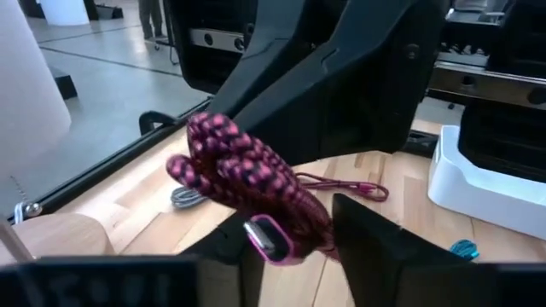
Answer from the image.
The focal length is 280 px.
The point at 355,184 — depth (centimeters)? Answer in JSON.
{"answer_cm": 43.8}

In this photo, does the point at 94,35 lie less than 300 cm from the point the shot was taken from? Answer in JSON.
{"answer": false}

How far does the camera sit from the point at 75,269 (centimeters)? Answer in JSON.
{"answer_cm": 3.5}

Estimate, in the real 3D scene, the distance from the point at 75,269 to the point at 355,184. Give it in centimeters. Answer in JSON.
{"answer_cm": 43.2}

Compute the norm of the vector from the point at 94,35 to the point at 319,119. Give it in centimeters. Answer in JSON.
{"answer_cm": 577.9}

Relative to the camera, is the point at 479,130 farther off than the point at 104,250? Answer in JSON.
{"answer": false}

